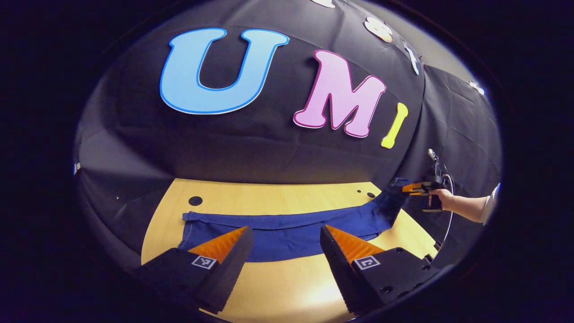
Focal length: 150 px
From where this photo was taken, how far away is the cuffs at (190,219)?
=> 32.8 cm
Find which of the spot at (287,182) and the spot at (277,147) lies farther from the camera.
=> The spot at (287,182)
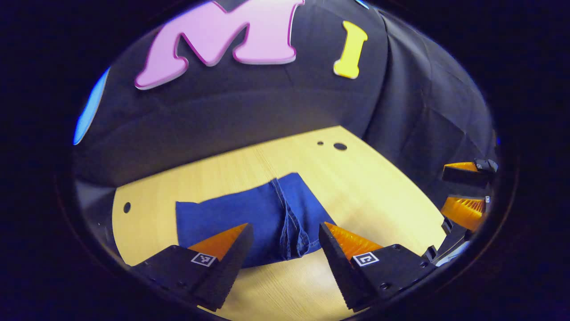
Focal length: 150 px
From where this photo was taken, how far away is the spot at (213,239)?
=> 9.5 cm
